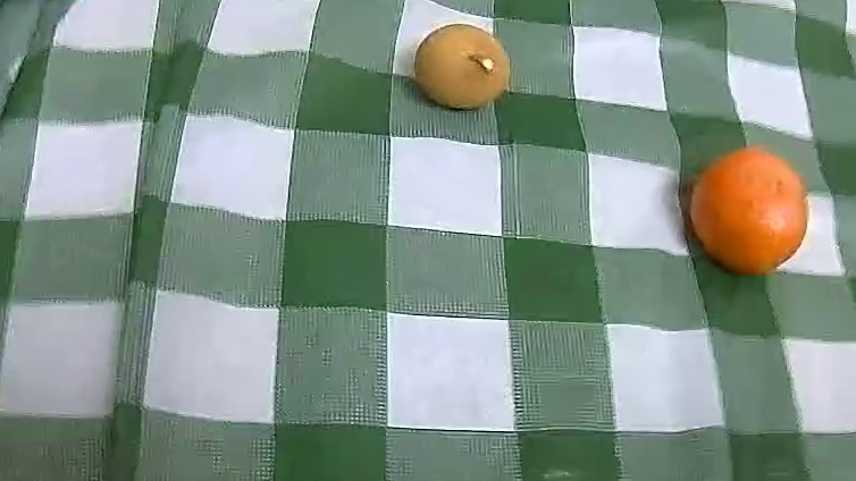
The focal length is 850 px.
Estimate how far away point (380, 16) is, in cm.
26.0
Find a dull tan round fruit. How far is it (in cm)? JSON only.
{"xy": [460, 67], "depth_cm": 24.0}
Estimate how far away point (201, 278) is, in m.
0.206
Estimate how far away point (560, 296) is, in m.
0.236
